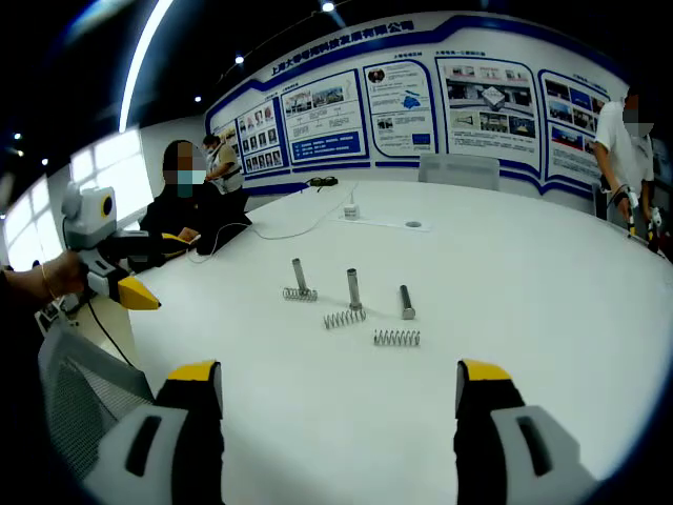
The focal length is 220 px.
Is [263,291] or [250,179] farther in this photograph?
[250,179]

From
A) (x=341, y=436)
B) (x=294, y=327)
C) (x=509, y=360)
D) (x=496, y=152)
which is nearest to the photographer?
(x=341, y=436)

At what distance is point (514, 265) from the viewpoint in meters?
0.312

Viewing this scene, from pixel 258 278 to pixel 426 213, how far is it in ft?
1.564

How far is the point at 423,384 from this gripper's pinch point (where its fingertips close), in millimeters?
107

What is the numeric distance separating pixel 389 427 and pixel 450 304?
18.1 centimetres

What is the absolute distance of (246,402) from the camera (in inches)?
6.89

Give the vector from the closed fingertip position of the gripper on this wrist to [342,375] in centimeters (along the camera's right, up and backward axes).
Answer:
(-0.2, -5.4, -7.7)

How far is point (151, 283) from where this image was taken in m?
0.429

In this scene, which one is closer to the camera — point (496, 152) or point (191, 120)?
point (496, 152)

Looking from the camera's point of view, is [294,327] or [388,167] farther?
[388,167]

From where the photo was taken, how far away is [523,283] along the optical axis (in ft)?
0.877

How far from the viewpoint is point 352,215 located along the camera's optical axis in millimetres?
580

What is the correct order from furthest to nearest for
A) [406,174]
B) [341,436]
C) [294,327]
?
[406,174]
[294,327]
[341,436]

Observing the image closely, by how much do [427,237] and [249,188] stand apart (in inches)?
152.34

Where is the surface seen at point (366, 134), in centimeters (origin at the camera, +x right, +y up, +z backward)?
(27.8, 136.0, -210.2)

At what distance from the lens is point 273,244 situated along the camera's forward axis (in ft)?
1.724

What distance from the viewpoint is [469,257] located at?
36.0 centimetres

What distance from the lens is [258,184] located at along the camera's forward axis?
3.444 m

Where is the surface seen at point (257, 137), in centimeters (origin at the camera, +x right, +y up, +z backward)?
(-131.1, 192.7, -290.8)

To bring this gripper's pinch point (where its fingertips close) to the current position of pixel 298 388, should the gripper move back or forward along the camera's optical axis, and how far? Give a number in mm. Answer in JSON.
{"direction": "forward", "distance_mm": 66}

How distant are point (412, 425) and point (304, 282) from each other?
24.1 centimetres

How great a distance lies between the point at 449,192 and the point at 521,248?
1.732ft

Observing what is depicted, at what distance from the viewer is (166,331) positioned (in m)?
0.269

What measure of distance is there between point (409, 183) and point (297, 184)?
7.695 feet

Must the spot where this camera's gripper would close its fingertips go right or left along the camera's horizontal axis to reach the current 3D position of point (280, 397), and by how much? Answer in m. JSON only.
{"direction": "left", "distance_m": 0.064}

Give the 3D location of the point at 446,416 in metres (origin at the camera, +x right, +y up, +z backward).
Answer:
(0.093, -0.137, -0.141)
